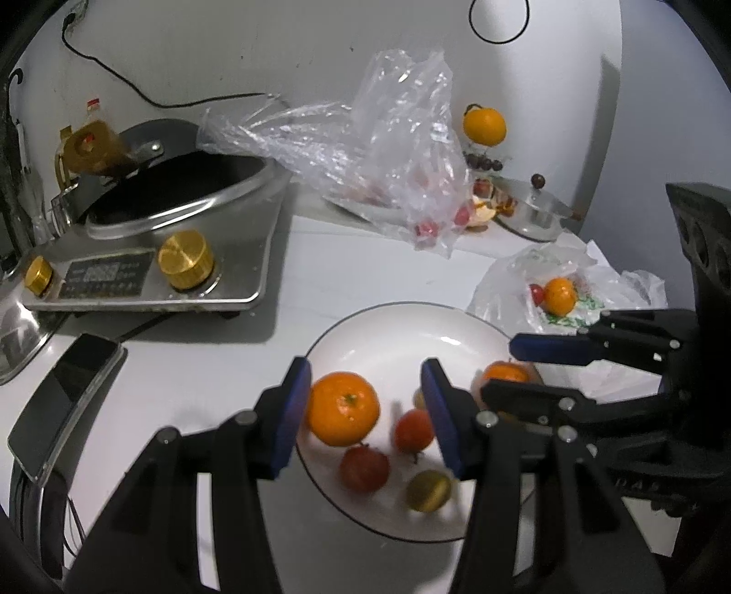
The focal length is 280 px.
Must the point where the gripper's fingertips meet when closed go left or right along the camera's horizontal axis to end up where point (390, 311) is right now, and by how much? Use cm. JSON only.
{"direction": "right", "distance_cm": 2.1}

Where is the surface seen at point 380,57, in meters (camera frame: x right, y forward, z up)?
(0.025, 0.300, 0.349)

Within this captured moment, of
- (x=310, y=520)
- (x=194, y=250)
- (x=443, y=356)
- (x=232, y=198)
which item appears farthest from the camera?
(x=232, y=198)

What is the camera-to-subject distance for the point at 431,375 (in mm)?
104

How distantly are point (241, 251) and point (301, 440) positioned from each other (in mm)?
135

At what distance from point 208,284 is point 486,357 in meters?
0.215

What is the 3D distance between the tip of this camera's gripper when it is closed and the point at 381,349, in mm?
82

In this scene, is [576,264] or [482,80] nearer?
[576,264]

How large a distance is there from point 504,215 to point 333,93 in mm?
417

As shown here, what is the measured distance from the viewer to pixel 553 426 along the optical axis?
87 millimetres

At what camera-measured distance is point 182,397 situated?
171mm

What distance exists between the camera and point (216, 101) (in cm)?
40.0

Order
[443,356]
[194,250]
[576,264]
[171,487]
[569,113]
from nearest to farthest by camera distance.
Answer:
1. [171,487]
2. [194,250]
3. [443,356]
4. [576,264]
5. [569,113]

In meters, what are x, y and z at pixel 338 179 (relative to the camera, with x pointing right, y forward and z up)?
(-0.033, 0.349, 0.153)

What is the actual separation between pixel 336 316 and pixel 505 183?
40.6cm

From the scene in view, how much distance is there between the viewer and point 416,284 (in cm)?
29.7

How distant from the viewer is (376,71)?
0.295 metres

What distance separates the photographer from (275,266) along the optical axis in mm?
304

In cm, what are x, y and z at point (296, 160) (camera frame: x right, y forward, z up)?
(-8.8, 32.8, 17.5)

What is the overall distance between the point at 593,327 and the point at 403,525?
0.152m

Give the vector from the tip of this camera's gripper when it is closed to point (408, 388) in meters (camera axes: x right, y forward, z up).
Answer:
(0.032, 0.062, -0.033)

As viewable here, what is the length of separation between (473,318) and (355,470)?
0.150m

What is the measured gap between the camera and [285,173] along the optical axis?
1.041 ft

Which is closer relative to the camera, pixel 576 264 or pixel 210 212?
pixel 210 212

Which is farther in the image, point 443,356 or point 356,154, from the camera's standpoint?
point 356,154

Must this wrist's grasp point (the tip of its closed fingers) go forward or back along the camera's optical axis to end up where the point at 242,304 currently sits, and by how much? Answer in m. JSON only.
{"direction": "forward", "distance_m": 0.041}

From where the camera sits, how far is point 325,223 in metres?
0.392
